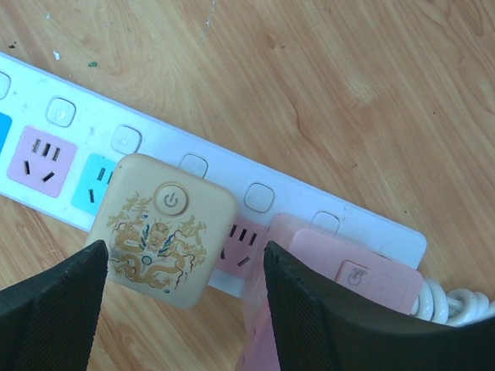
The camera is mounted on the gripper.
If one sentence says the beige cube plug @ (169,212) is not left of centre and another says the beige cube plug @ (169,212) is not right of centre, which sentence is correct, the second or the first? The second
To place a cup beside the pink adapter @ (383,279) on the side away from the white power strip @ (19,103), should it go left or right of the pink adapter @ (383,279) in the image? Right
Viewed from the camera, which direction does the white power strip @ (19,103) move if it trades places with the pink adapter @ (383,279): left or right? Right
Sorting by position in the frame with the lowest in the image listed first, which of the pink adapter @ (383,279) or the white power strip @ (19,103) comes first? The pink adapter
